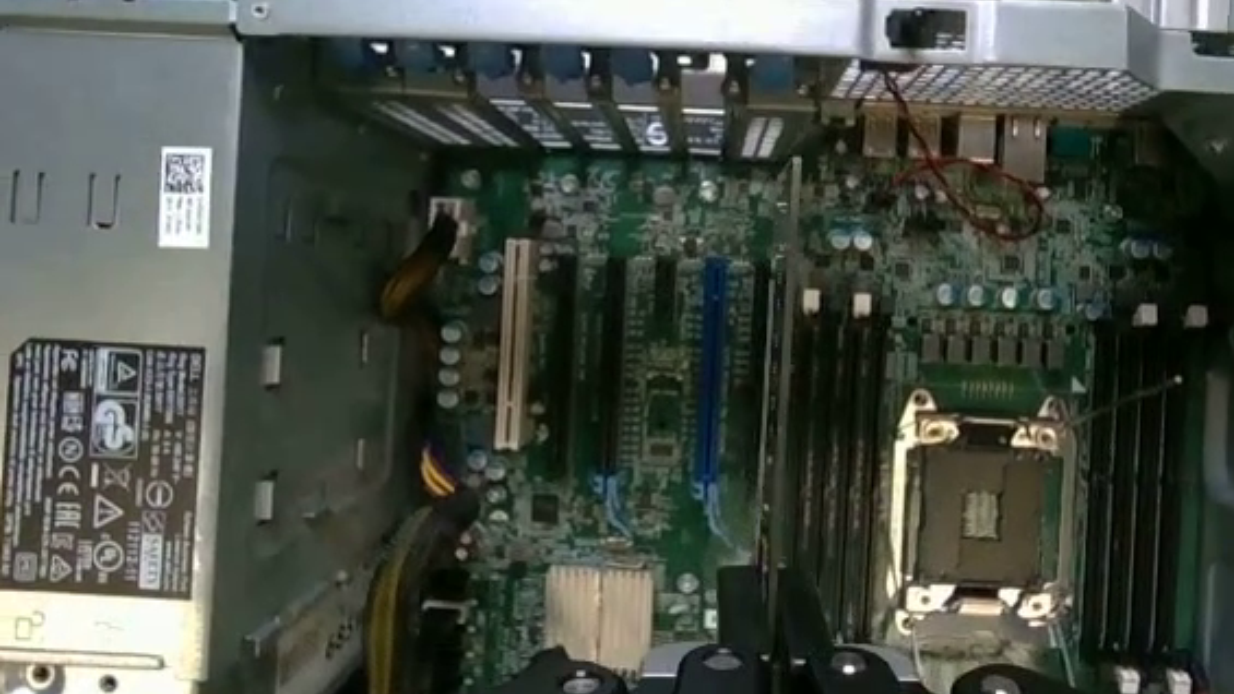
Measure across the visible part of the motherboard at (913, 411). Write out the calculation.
True span ~ 31.5 cm
Opposite edges: (435, 389), (1186, 425)
Apparent span = sqrt((1186 - 435)**2 + (425 - 389)**2) = 752 px
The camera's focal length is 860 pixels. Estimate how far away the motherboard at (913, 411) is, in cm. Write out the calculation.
Depth = focal length * true span / apparent span = 860 * 31.5 / 752 = 36.0 cm
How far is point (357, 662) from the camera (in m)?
0.317
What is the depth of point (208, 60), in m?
0.218
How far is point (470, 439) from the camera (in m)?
0.362
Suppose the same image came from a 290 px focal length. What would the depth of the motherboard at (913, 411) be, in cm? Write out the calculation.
Depth = focal length * true span / apparent span = 290 * 31.5 / 752 = 12.1 cm
